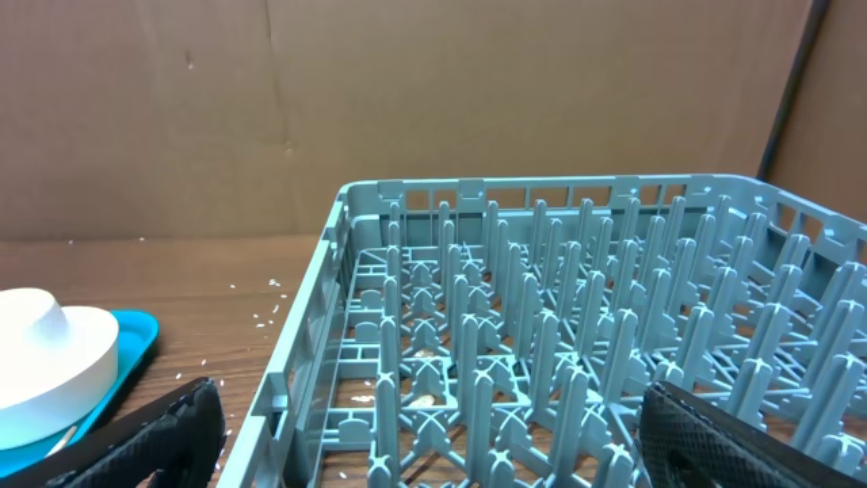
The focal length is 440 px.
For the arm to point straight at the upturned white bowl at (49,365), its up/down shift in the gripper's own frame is 13 centimetres down.
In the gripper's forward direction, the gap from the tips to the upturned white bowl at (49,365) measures 16 centimetres.
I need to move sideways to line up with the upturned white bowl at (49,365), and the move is 26 centimetres left.
